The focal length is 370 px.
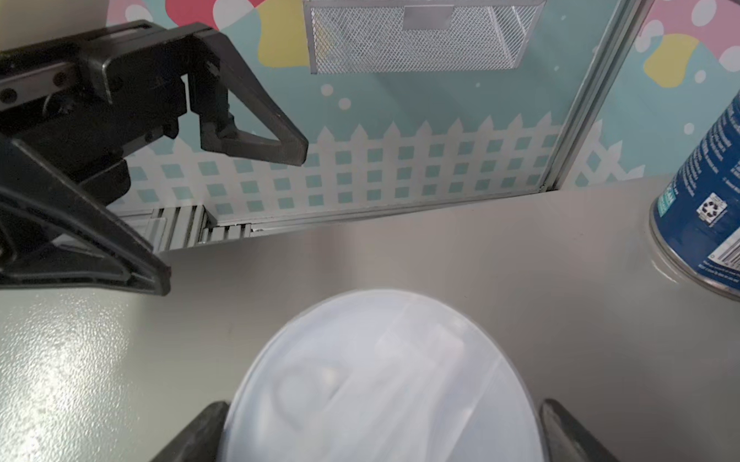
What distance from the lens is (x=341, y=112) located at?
62.4 centimetres

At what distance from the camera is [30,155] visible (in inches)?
4.88

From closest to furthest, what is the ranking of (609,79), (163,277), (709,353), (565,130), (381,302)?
(381,302), (163,277), (709,353), (609,79), (565,130)

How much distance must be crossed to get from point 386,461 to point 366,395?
0.01m

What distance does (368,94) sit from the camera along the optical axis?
60.6 centimetres

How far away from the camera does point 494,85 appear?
0.62m

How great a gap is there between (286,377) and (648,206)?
27.1 cm

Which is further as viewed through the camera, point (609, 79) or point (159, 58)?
point (609, 79)

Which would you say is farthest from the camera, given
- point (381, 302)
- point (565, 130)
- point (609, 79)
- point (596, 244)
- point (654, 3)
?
point (565, 130)

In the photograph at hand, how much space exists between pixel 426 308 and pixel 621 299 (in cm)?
16.8

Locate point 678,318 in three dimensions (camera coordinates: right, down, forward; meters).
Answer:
(0.170, 0.045, 0.199)

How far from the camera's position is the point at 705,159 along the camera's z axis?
0.19m

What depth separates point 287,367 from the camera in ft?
0.30

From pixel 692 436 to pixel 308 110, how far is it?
0.58 metres

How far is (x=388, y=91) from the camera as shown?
1.990 feet

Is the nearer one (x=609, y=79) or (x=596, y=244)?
(x=596, y=244)

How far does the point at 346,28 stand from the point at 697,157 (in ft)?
1.02

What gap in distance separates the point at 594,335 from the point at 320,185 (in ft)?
1.97

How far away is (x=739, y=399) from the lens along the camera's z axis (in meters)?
0.17

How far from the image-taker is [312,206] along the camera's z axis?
2.548ft

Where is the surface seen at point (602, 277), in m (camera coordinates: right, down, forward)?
(0.138, 0.025, 0.215)

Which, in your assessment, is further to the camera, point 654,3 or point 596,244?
point 654,3

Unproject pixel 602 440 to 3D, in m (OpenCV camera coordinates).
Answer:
(0.103, 0.087, 0.164)
